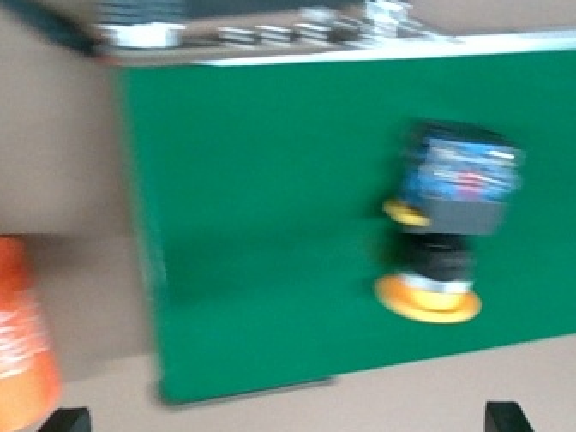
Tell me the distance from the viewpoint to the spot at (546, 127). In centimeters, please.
I'd estimate 27.7 cm.
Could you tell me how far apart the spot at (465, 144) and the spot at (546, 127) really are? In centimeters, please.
That's roughly 4.5 cm.
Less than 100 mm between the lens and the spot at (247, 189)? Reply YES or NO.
NO
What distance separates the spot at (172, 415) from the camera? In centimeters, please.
That's 39.1 cm.
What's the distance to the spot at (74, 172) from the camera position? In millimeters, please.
About 318 mm.
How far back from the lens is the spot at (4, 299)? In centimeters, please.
Close to 29.8 cm.
